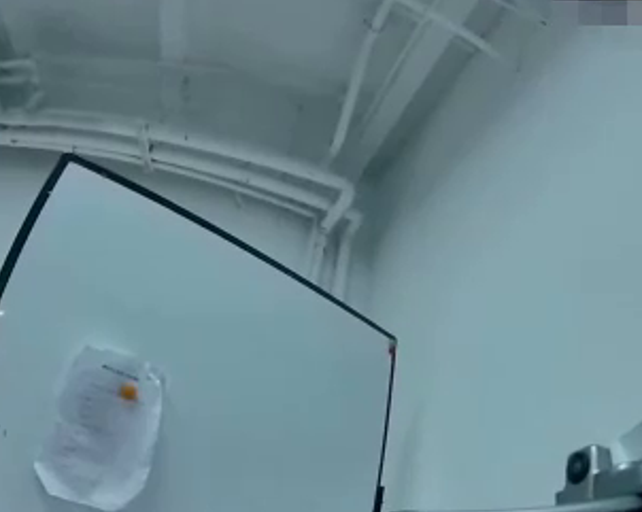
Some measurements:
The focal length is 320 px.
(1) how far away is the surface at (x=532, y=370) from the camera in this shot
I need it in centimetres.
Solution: Approximately 92.9 cm.
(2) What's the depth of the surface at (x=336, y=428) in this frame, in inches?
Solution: The surface at (x=336, y=428) sits about 33.3 in away.
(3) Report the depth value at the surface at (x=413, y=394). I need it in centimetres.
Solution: It's 139.8 cm away.
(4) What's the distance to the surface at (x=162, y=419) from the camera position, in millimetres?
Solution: Looks like 519 mm.
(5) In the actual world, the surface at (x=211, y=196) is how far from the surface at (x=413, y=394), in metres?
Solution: That's roughly 1.775 m.
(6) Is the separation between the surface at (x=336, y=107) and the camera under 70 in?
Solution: no
